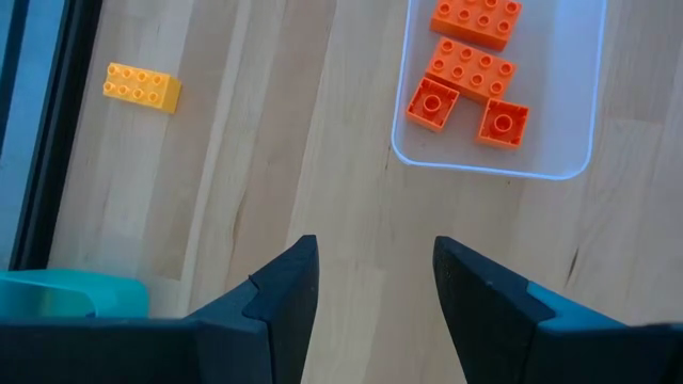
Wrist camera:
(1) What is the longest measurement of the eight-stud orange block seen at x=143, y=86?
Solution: 6.8 cm
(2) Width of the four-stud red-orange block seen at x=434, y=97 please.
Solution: 3.3 cm
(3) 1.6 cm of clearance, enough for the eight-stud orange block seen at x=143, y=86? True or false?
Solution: false
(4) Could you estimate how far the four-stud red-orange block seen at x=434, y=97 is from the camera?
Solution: 27.9 cm
